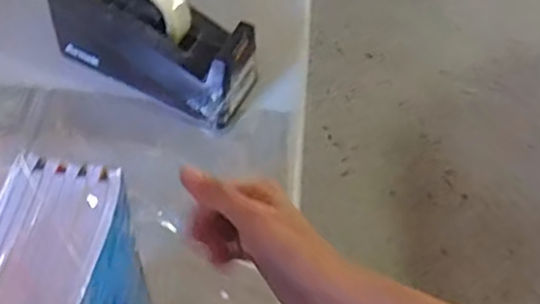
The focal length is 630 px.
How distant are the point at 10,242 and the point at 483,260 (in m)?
1.34

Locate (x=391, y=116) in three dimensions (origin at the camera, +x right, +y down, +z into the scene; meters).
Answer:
(0.296, -0.093, 1.738)

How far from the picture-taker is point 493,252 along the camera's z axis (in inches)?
58.73

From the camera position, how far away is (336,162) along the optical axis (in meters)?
1.55

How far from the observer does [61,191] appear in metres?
0.30

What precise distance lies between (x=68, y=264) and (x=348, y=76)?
147.5 centimetres

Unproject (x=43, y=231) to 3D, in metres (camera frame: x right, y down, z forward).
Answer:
(-0.108, 0.038, 0.283)

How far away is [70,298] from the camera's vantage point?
0.895 ft

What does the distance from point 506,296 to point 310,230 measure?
3.863 ft

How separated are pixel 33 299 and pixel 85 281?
25 millimetres

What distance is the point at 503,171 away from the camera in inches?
60.97

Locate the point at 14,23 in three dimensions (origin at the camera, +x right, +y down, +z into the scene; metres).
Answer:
(-0.283, -0.144, 0.652)

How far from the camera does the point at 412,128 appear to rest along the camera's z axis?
67.63 inches

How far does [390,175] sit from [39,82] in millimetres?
1017

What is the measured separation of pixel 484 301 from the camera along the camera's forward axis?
1.45 metres

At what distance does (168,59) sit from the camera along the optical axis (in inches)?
22.61

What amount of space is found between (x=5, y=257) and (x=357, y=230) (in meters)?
1.31

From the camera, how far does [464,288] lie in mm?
1455
